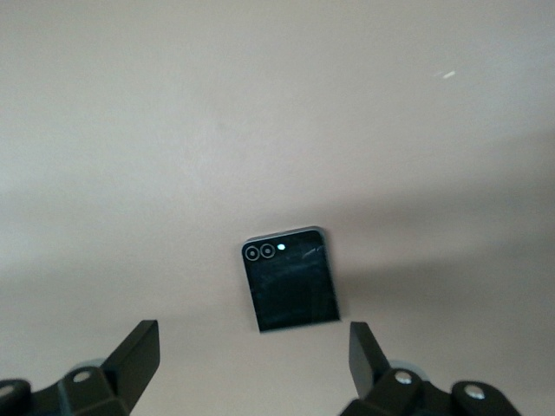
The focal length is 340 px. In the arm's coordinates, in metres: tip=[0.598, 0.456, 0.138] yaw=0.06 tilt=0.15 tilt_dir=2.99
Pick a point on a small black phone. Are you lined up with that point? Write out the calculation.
Small black phone: pixel (290, 278)
Spot straight below the gripper: (286, 266)
Offset right in the picture ~ 0.003 m
Offset up in the picture ~ -0.010 m
Picture right, in the arm's axes = (cos(yaw), sin(yaw)) = (cos(0.06), sin(0.06)) = (0.998, 0.060)
Picture up, in the arm's axes = (-sin(yaw), cos(yaw)) = (-0.060, 0.998)
Move = offset right * picture right + offset up * picture up = 0.003 * (0.998, 0.060) + (-0.010) * (-0.060, 0.998) = (0.004, -0.010) m
Target = tip + move = (0.598, 0.456) + (0.004, -0.010) = (0.602, 0.446) m
Distance to move = sqrt(0.004**2 + (-0.010)**2) = 0.011 m
Lined up (within 0.02 m)? 0.011 < 0.02, so yes
